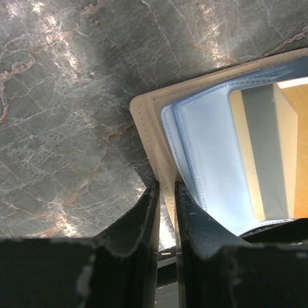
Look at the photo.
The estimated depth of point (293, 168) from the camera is 5.0 inches.
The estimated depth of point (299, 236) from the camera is 7.3 inches.
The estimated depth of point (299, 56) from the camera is 4.6 inches.
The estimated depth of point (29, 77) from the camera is 4.5 inches.
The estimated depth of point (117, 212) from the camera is 6.3 inches.
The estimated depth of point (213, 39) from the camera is 4.4 inches.
